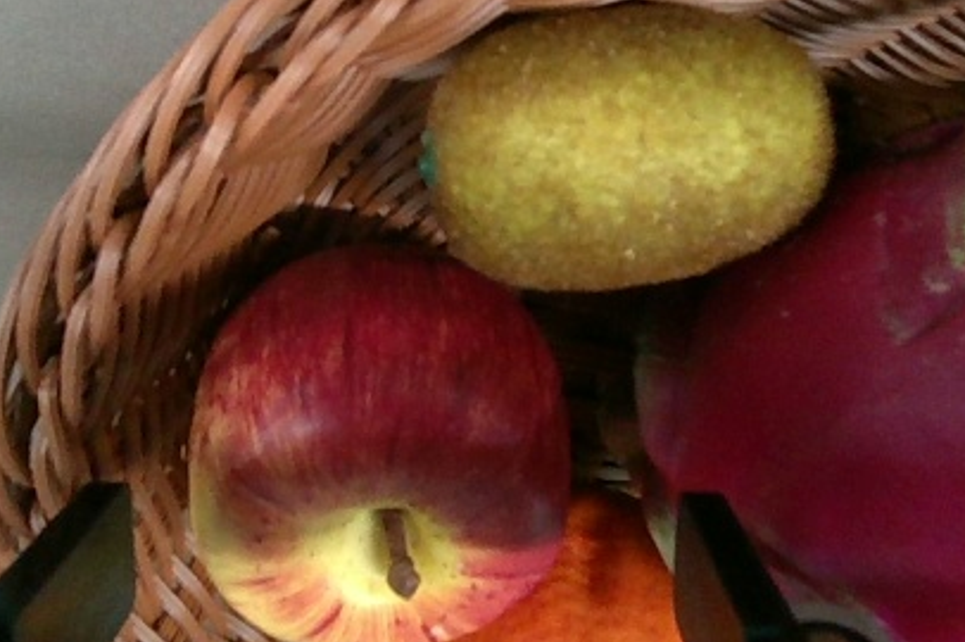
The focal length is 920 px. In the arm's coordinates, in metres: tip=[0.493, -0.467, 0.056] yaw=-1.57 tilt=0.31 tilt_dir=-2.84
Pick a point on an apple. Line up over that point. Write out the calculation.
Apple: pixel (381, 448)
Where the gripper would land: (406, 543)
Error right in the picture ≈ -0.003 m
Error up in the picture ≈ 0.029 m
Picture right, in the arm's axes = (cos(yaw), sin(yaw)) = (cos(-1.57), sin(-1.57)) = (0.001, -1.000)
Picture up, in the arm's axes = (-sin(yaw), cos(yaw)) = (1.000, 0.001)
Move = error right · picture right + error up · picture up = -0.003 · (0.001, -1.000) + 0.029 · (1.000, 0.001) = (0.029, 0.003) m
New position = tip + move = (0.493, -0.467) + (0.029, 0.003) = (0.522, -0.464) m
Length of the move = √(0.029² + 0.003²) = 0.029 m
Lined up before the move (within 0.02 m)? 0.029 ≥ 0.02, so no
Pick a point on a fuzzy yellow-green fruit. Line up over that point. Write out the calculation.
Fuzzy yellow-green fruit: pixel (626, 143)
Where the gripper would land: (406, 543)
Error right in the picture ≈ 0.034 m
Error up in the picture ≈ 0.076 m
Picture right, in the arm's axes = (cos(yaw), sin(yaw)) = (cos(-1.57), sin(-1.57)) = (0.001, -1.000)
Picture up, in the arm's axes = (-sin(yaw), cos(yaw)) = (1.000, 0.001)
Move = error right · picture right + error up · picture up = 0.034 · (0.001, -1.000) + 0.076 · (1.000, 0.001) = (0.076, -0.034) m
New position = tip + move = (0.493, -0.467) + (0.076, -0.034) = (0.569, -0.501) m
Length of the move = √(0.076² + (-0.034)²) = 0.083 m
Lined up before the move (within 0.02 m)? 0.083 ≥ 0.02, so no
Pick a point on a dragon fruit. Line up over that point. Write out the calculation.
Dragon fruit: pixel (954, 412)
Where the gripper would land: (406, 543)
Error right in the picture ≈ 0.075 m
Error up in the picture ≈ 0.043 m
Picture right, in the arm's axes = (cos(yaw), sin(yaw)) = (cos(-1.57), sin(-1.57)) = (0.001, -1.000)
Picture up, in the arm's axes = (-sin(yaw), cos(yaw)) = (1.000, 0.001)
Move = error right · picture right + error up · picture up = 0.075 · (0.001, -1.000) + 0.043 · (1.000, 0.001) = (0.043, -0.075) m
New position = tip + move = (0.493, -0.467) + (0.043, -0.075) = (0.536, -0.542) m
Length of the move = √(0.043² + (-0.075)²) = 0.086 m
Lined up before the move (within 0.02 m)? 0.086 ≥ 0.02, so no
